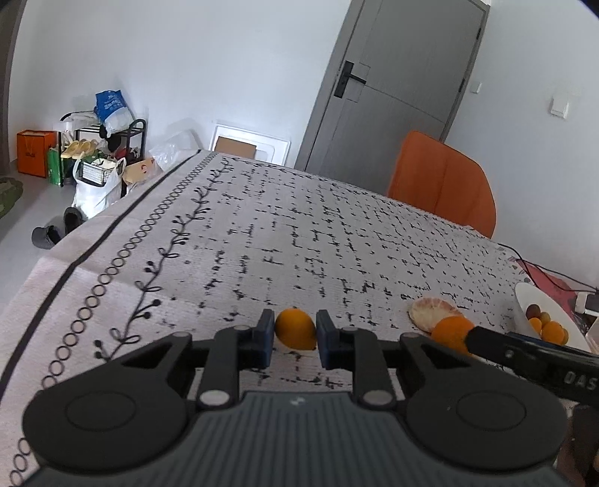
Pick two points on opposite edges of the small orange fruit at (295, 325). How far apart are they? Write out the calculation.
Physical size: about 2.1 cm
Opposite edges: (295, 308), (295, 349)
Apparent size = 349 - 308 = 41 px
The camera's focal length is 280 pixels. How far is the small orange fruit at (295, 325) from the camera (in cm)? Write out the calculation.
Depth = focal length * physical size / apparent size = 280 * 2.1 / 41 = 14.3 cm
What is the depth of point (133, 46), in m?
1.151
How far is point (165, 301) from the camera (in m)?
0.170
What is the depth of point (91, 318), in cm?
13.7
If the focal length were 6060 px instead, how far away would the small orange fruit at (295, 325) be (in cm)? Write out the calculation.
Depth = focal length * physical size / apparent size = 6060 * 2.1 / 41 = 310.4 cm
